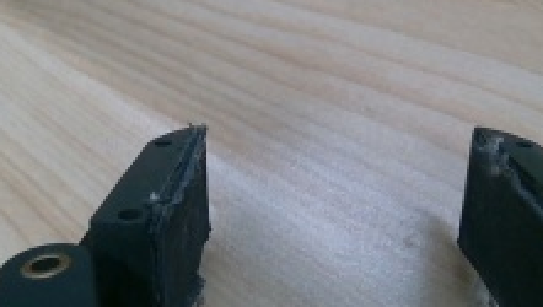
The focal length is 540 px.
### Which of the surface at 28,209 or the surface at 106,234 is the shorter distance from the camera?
surface at 106,234

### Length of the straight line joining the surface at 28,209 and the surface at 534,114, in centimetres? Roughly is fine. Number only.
12

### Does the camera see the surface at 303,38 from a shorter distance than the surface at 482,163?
No.

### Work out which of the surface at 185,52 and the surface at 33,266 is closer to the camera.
surface at 33,266

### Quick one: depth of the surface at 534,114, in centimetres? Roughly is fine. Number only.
13

